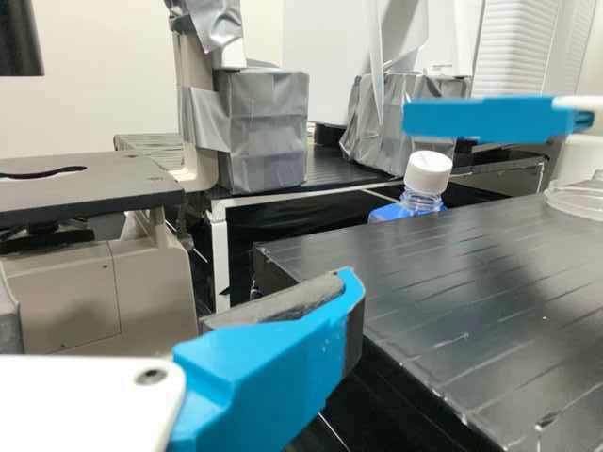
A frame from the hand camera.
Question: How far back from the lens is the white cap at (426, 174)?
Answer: Roughly 35.9 centimeters from the viewpoint.

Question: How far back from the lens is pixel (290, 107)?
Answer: Roughly 38.8 centimeters from the viewpoint.

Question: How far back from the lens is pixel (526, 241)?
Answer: Roughly 29.3 centimeters from the viewpoint.

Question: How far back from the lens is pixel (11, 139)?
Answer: Roughly 85.1 centimeters from the viewpoint.

